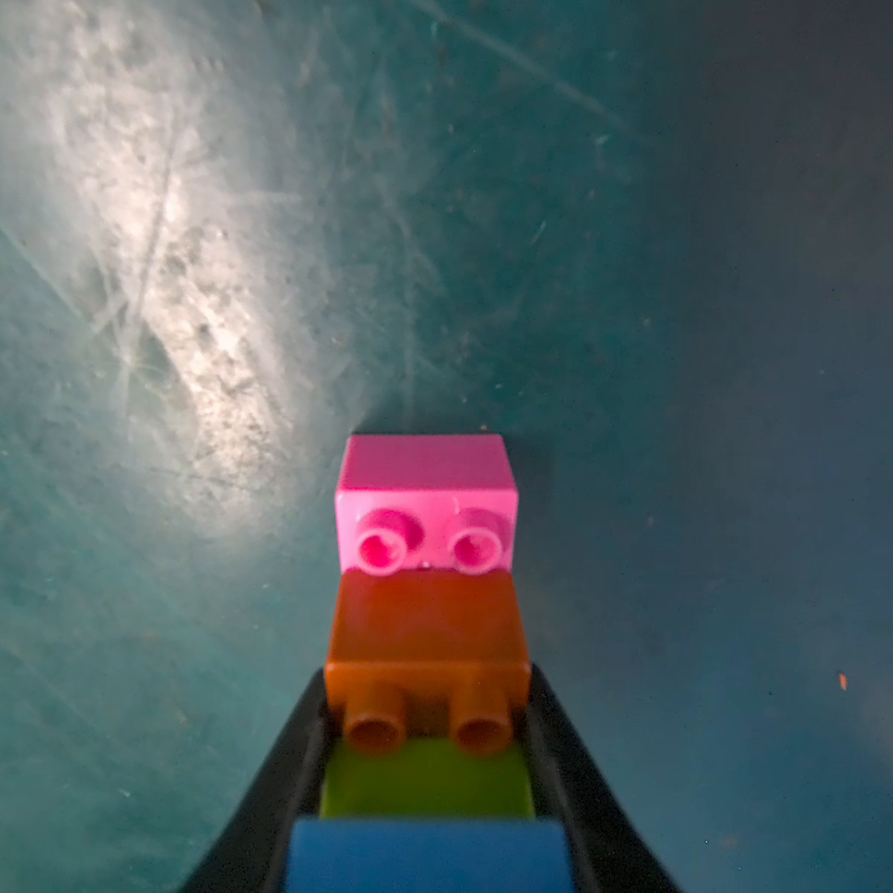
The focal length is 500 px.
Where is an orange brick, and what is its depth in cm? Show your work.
Location: (429, 658)
Edges: (327, 661), (529, 663)
Span in the image = √((529 − 327)² + (663 − 661)²) = 202 px
Physical span ≈ 3.0 cm
Distance from the camera = focal length × physical span ÷ span in the image = 500 × 3.0 ÷ 202 = 7.4 cm
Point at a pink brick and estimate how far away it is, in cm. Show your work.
Location: (424, 491)
Edges: (335, 505), (516, 504)
Span in the image = √((516 − 335)² + (505 − 504)²) = 181 px
Physical span ≈ 3.0 cm
Distance from the camera = focal length × physical span ÷ span in the image = 500 × 3.0 ÷ 181 = 8.3 cm
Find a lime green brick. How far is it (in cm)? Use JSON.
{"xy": [434, 783], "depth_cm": 7.3}
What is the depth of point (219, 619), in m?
0.122
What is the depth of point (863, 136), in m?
0.080
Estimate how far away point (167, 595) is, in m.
0.118
